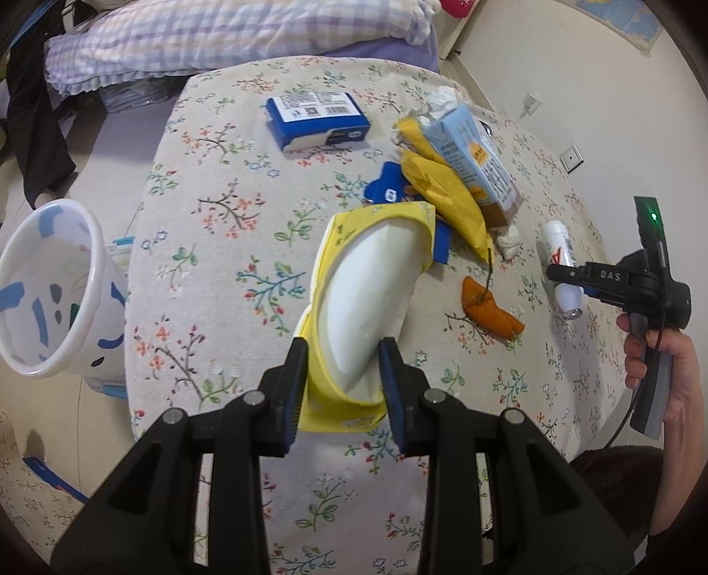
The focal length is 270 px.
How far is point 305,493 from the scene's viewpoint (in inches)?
5.10

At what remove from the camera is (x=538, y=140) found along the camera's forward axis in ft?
1.400

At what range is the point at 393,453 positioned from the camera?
0.499ft

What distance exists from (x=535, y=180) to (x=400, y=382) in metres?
0.457

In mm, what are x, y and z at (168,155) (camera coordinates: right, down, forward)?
(-170, -120, 205)

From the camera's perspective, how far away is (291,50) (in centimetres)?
34.2

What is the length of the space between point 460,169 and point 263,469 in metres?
0.281

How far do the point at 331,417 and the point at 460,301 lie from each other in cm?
15.2

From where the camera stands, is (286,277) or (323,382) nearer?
(323,382)

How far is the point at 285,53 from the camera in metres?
0.347

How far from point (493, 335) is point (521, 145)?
1.372 feet

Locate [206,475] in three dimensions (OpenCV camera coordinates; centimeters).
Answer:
(-8.3, 12.0, 11.8)

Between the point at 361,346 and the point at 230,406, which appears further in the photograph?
the point at 361,346

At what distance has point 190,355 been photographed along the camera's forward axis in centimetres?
14.8

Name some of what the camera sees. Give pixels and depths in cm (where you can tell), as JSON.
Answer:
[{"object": "checked quilt", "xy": [221, 35]}, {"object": "white bin", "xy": [53, 288]}, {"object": "bottle", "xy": [562, 247], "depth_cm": 23.3}, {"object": "blue-and-brown milk carton", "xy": [478, 159], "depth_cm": 21.2}, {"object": "yellow-and-white wrapper", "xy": [367, 291], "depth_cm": 11.4}, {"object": "blue box", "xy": [317, 117], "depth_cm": 21.9}]

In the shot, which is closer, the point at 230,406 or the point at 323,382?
the point at 230,406

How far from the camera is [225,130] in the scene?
22.2cm

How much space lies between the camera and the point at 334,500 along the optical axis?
0.131m
